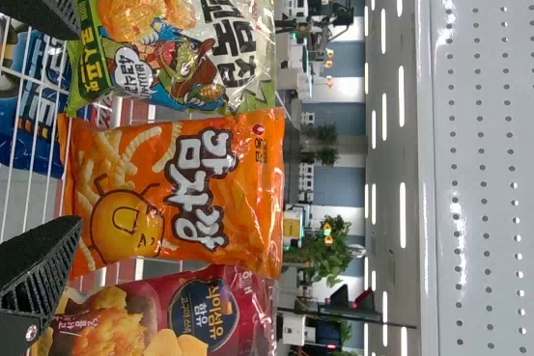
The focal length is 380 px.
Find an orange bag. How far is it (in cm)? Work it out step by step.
Position in the image: (172, 191)
Edges: (67, 190), (282, 193)
Span in pixels = √((282 − 67)² + (193 − 190)²) = 215 px
Physical span ≈ 21.6 cm
Distance from the camera = focal length × physical span ÷ span in pixels = 380 × 21.6 ÷ 215 = 38.2 cm
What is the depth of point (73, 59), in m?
0.366
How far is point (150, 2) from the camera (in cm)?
37.9
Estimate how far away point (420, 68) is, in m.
0.389
